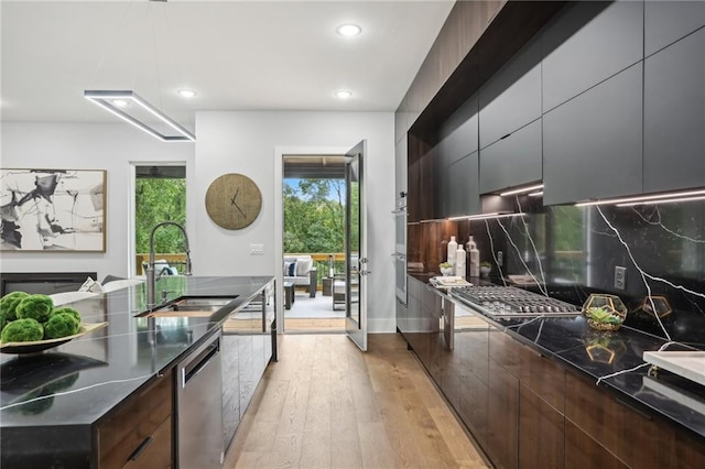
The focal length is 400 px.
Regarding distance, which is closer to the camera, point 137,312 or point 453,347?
point 137,312

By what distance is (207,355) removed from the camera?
1.78 metres

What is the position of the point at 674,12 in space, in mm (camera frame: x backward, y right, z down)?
(-1235, 989, -681)

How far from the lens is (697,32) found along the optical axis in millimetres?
1155

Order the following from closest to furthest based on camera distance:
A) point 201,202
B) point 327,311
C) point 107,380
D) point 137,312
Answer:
point 107,380, point 137,312, point 201,202, point 327,311

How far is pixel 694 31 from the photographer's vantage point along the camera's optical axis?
117 cm

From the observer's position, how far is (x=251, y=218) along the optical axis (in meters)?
5.01

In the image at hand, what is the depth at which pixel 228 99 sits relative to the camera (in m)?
4.59

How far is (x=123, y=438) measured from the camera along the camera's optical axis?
108 cm

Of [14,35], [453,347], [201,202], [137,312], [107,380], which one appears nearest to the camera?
[107,380]

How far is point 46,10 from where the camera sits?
277 centimetres

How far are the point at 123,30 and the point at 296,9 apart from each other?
138 cm

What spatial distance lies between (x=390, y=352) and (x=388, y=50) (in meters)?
2.93

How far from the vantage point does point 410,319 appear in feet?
13.4

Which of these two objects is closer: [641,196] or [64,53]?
[641,196]

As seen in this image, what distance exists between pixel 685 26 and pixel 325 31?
2377mm

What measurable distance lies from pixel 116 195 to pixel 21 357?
502 centimetres

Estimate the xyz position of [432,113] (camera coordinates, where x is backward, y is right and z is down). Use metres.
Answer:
(-3.71, 0.74, -1.11)

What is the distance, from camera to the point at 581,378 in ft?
4.16

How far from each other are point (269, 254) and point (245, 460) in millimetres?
2981

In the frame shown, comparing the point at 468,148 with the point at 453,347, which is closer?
the point at 453,347

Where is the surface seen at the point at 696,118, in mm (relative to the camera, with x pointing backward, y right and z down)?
(-1158, 991, -334)

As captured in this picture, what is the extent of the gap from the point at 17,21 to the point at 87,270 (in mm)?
3613
